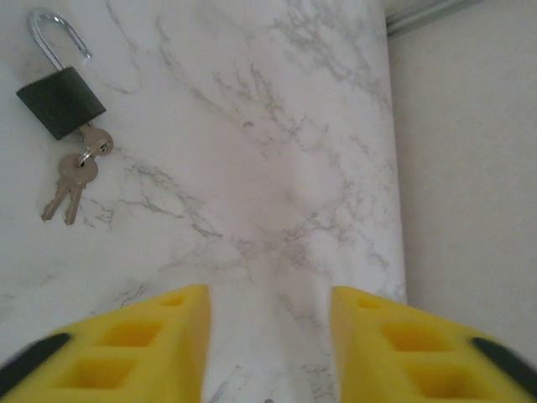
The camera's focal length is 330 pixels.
The horizontal and vertical correction to target the dark lock located at 60,100 is 10.9 cm to the left and 3.5 cm up.
The approach depth from the fingertips to the dark lock located at 60,100 is about 10.0 cm.
